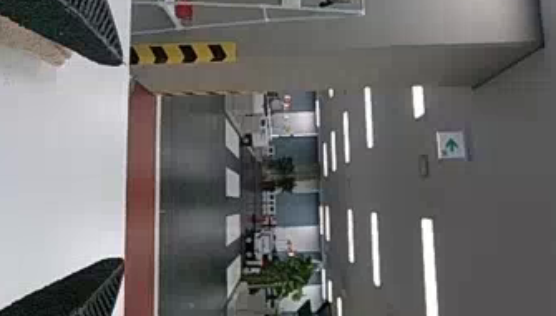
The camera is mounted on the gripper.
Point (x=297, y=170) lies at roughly 10802 mm from the camera.
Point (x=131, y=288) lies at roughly 2590 mm from the camera.
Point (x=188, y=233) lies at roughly 4103 mm from the camera.
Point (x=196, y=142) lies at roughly 4676 mm from the camera.
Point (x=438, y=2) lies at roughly 2298 mm from the camera.
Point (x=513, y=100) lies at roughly 2589 mm from the camera.
